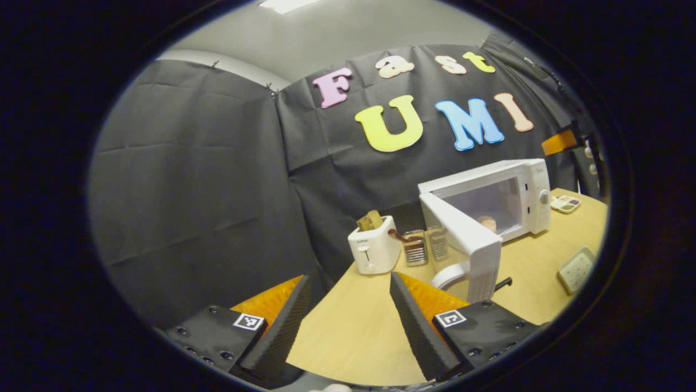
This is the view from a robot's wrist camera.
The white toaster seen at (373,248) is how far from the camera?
533 mm.

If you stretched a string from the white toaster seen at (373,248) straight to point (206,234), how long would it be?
638 mm.

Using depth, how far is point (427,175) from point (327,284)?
952 mm.

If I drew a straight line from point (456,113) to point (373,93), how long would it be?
509 mm.

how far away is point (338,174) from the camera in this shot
949 mm.

